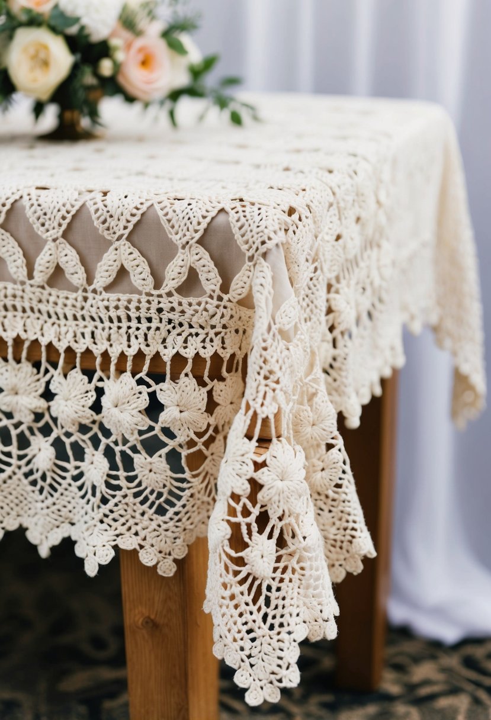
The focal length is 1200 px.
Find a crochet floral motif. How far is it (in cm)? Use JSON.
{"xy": [283, 478], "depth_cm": 108.9}
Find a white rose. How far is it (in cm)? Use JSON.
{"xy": [38, 62], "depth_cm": 141.9}
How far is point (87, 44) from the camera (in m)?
1.46
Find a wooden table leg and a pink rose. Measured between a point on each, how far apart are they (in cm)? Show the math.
Wooden table leg: pixel (378, 521), depth ≈ 177.9 cm
Pink rose: pixel (145, 68), depth ≈ 150.6 cm
Offset across the image ≈ 68.5 cm
Depth offset = 177.9 − 150.6 = 27.3 cm
Straight-line distance = √(offset across the image² + depth offset²) = √(68.5² + 27.3²) = 73.7 cm
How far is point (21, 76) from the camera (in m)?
1.41
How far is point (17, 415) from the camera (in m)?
1.19
